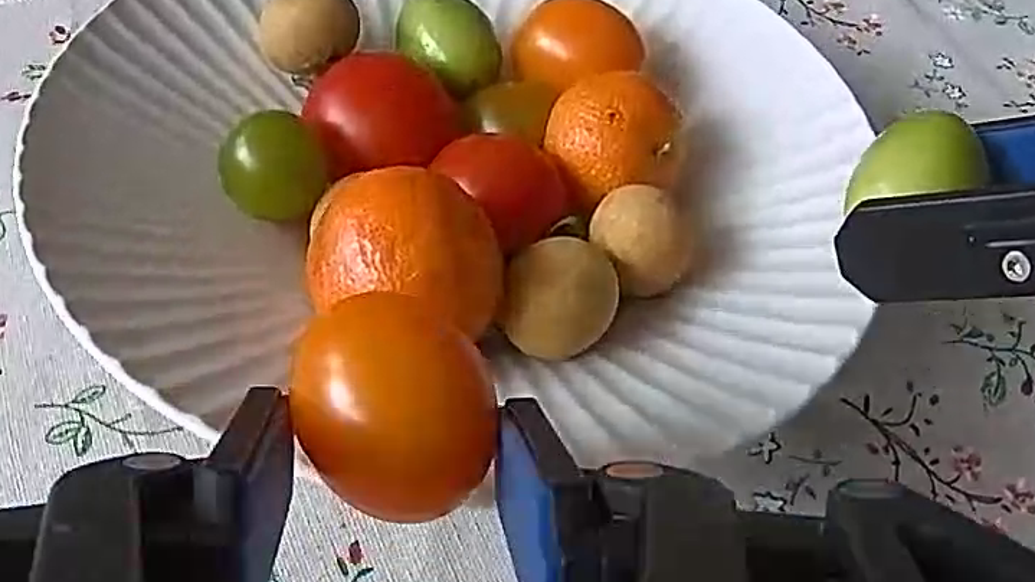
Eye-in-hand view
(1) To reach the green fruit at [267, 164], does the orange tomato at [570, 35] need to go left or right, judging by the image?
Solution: left
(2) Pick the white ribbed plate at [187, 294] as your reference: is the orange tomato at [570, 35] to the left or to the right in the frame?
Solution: right
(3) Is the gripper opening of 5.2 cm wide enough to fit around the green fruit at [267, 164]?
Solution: yes
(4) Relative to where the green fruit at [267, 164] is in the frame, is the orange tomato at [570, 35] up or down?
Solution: up
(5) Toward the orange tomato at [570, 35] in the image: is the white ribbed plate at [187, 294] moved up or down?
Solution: up
